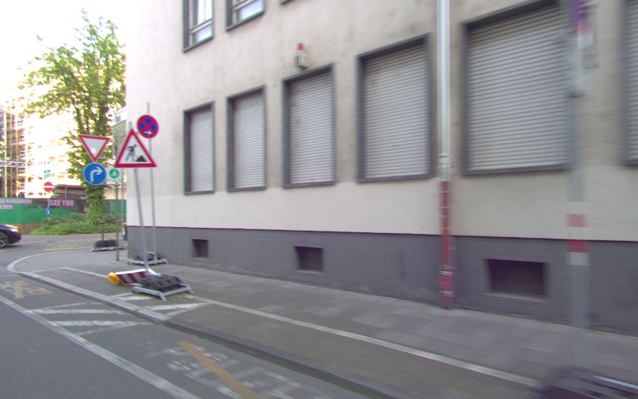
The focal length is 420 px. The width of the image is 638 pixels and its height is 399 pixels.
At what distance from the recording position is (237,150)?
366 inches

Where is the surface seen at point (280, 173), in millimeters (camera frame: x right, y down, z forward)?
(-734, -486, 8125)

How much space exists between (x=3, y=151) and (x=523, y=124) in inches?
2890

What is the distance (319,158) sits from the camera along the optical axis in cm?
764

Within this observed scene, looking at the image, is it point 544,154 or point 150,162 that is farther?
point 150,162

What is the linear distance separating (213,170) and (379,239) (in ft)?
16.3

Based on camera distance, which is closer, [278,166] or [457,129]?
[457,129]

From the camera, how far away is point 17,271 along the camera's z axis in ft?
37.6

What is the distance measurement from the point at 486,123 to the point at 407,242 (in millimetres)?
1958

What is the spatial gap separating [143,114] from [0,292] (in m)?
5.73

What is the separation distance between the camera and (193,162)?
10520 mm

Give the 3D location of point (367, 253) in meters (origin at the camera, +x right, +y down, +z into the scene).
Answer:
(0.78, 0.85, 6.72)

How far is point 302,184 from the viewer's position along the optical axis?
7593 mm

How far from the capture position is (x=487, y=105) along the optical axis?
5.60 metres

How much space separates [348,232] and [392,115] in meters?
1.99

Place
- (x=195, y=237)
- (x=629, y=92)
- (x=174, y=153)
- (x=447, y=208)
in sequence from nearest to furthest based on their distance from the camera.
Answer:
(x=629, y=92), (x=447, y=208), (x=195, y=237), (x=174, y=153)

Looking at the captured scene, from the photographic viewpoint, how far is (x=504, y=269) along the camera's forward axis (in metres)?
5.44

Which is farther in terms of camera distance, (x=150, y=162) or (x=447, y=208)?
(x=150, y=162)

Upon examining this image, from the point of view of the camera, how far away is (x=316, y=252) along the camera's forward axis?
770 centimetres

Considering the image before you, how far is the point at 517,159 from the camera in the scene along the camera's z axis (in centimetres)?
527

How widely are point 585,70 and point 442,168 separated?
2.71 metres

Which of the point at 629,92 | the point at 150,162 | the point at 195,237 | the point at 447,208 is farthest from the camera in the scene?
the point at 195,237

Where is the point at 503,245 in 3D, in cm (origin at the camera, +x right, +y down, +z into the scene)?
(233, 56, 521)
